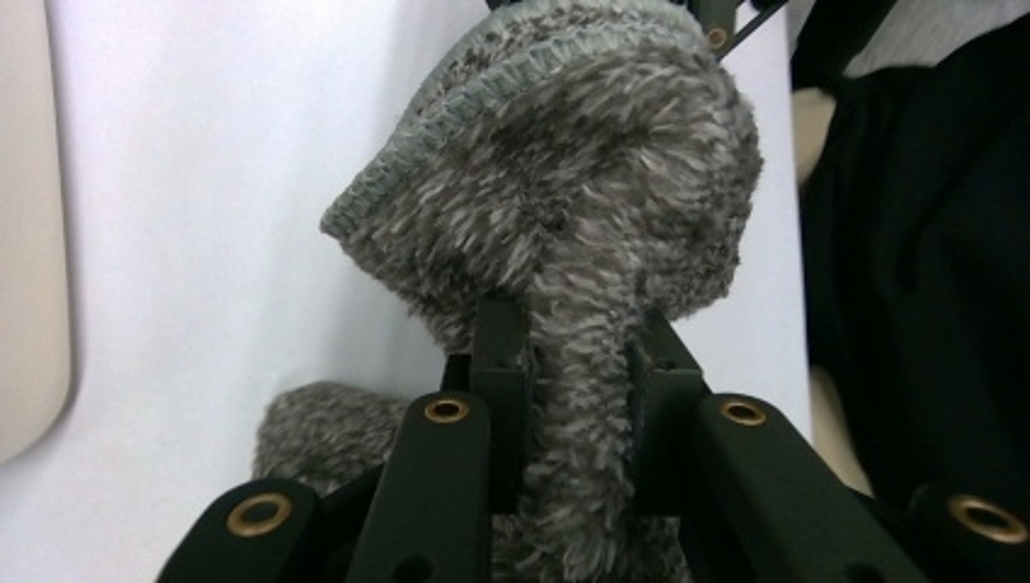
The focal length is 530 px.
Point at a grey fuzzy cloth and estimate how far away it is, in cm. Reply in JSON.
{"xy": [555, 185], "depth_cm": 8.9}
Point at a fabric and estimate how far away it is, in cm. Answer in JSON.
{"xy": [917, 195], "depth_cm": 30.7}
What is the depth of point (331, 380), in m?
0.220
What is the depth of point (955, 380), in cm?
26.9
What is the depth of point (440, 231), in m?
0.090
